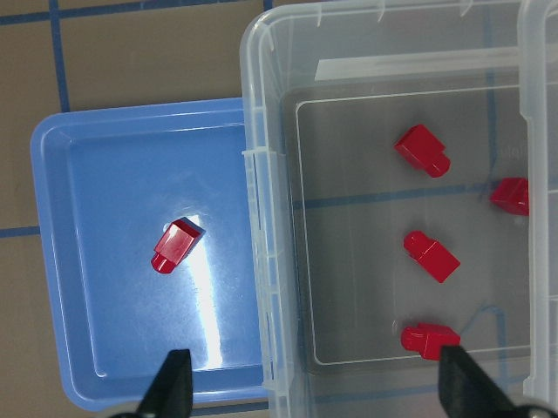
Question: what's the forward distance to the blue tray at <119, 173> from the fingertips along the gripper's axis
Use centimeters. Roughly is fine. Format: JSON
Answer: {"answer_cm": 31}

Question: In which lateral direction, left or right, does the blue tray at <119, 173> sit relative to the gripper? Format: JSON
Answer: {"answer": "left"}

